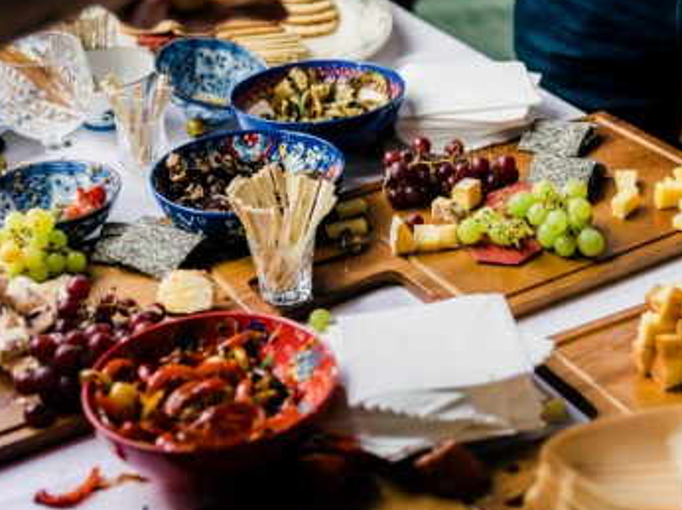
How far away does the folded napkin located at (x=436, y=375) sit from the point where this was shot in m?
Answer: 1.29
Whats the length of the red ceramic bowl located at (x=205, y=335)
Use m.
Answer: 0.17
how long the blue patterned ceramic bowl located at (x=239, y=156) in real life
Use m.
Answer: 0.16
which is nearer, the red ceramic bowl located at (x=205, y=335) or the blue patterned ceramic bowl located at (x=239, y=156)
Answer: red ceramic bowl
